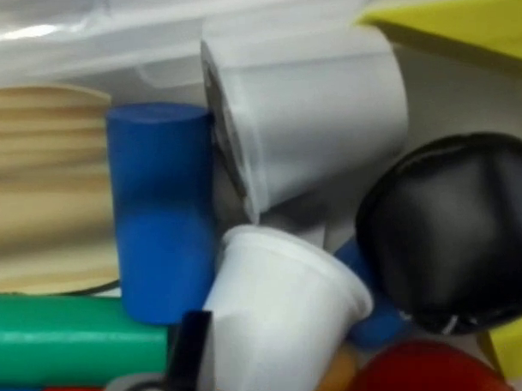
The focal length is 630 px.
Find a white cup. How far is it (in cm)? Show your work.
Position in the image: (279, 329)
Edge pixels: (208, 294), (329, 366)
Apparent size = √((329 - 208)² + (366 - 294)²) = 141 px
True size ≈ 3.9 cm
Depth = focal length · true size / apparent size = 630 · 3.9 / 141 = 17.4 cm
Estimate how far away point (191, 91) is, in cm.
18.9
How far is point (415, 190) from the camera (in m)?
0.170
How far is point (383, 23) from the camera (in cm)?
17.0
